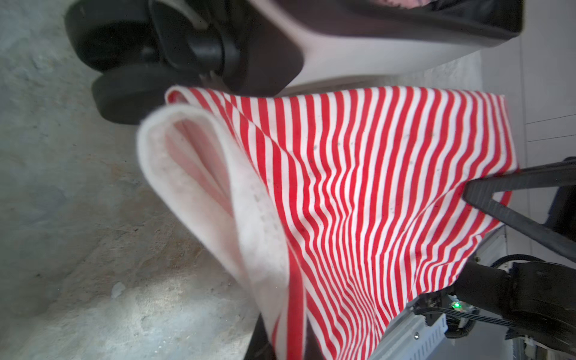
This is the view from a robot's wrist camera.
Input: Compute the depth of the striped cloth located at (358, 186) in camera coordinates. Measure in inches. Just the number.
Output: 6.4
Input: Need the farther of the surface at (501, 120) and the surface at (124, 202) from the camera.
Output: surface at (501, 120)
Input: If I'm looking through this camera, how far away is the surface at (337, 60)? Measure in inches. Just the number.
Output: 5.4
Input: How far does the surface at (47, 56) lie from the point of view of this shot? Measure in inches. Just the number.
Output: 4.6
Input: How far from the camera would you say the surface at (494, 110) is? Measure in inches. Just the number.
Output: 6.1
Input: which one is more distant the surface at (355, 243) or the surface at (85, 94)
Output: surface at (355, 243)
